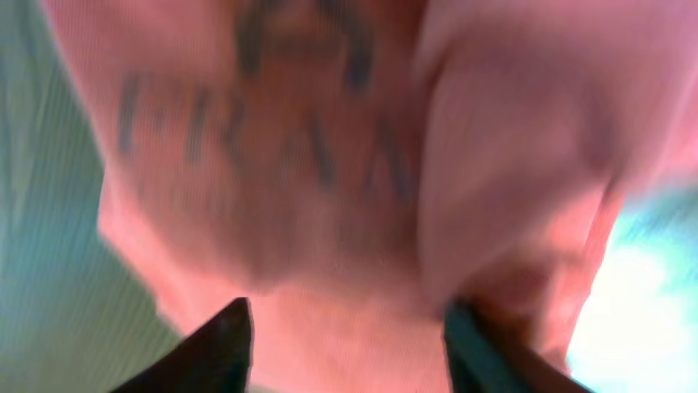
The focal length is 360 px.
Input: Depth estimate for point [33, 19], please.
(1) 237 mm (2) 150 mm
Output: 2
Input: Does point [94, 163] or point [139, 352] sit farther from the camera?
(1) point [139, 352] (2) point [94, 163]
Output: 1
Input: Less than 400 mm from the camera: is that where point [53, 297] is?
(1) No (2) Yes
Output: 2
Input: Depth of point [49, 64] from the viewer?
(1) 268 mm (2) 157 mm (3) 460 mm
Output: 2
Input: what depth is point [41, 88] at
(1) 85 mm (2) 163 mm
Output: 2
